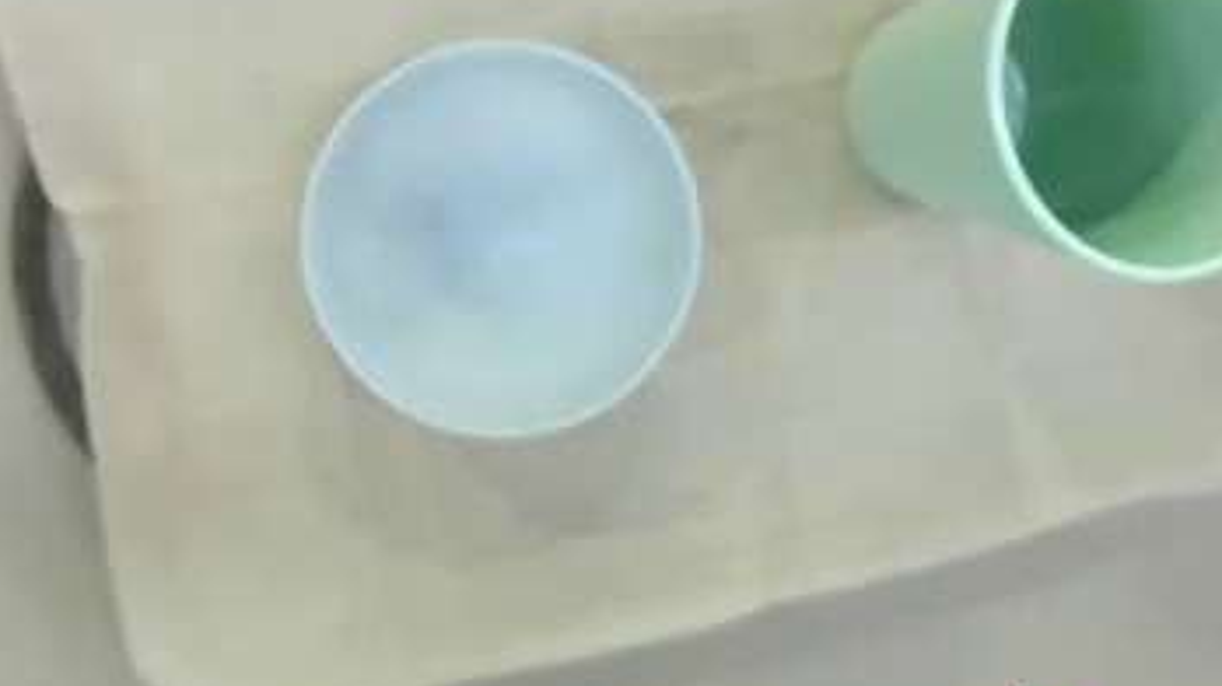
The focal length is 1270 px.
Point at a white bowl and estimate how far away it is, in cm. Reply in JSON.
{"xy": [502, 236], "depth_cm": 39.8}
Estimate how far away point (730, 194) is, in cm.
42.8
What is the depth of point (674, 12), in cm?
41.5
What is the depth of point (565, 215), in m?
0.40
